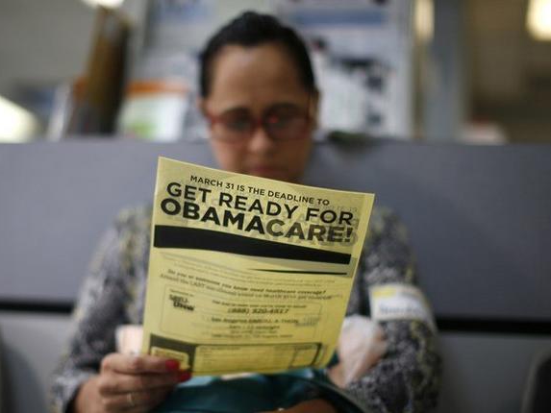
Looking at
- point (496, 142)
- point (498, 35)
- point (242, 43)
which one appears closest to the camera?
point (242, 43)

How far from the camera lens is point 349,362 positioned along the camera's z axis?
0.69 m

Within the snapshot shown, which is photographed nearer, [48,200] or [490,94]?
[48,200]

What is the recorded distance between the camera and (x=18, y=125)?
6.01 meters

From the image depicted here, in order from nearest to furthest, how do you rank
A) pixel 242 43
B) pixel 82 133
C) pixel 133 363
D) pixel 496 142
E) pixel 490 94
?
pixel 133 363 → pixel 242 43 → pixel 496 142 → pixel 82 133 → pixel 490 94

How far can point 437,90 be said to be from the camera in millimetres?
2372

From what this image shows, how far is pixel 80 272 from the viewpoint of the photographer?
1069 mm

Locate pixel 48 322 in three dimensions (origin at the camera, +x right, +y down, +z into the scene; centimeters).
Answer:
(-45, 23, 108)

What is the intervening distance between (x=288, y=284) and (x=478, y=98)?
5.38 m

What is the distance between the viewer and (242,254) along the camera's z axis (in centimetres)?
54

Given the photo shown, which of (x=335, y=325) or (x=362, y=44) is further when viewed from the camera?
(x=362, y=44)

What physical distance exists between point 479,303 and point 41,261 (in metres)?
0.81

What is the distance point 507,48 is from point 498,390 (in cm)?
399

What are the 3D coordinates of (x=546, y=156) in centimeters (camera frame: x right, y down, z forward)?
(38, -7, 80)

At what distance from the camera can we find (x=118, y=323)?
2.69ft

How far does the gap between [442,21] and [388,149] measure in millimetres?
1586

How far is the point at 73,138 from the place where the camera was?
110 centimetres

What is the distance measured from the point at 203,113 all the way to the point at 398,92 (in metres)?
0.69

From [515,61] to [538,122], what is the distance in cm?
163

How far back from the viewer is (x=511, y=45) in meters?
4.25

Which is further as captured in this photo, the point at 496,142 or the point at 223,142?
the point at 496,142

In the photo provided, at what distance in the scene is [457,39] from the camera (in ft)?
7.89

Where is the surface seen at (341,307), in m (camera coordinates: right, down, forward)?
(0.07, 0.11, 0.59)
